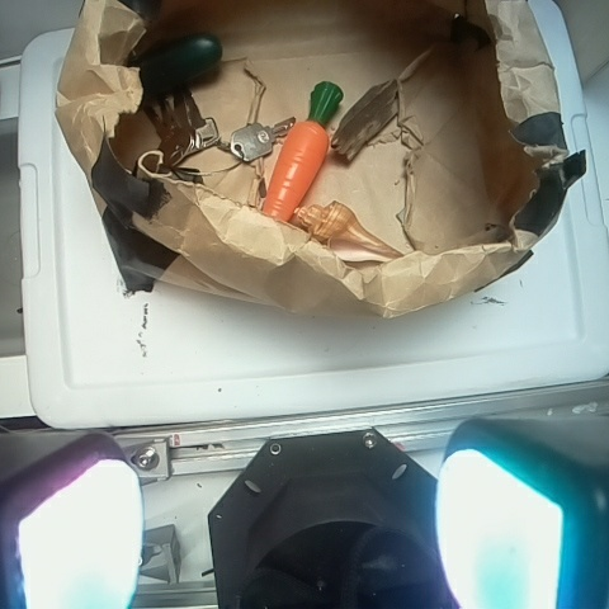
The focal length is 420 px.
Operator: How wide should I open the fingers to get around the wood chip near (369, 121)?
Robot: ~0.9 inches.
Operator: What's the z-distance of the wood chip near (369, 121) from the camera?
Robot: ~11.1 inches.
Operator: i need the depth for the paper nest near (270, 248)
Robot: ~7.1 inches.
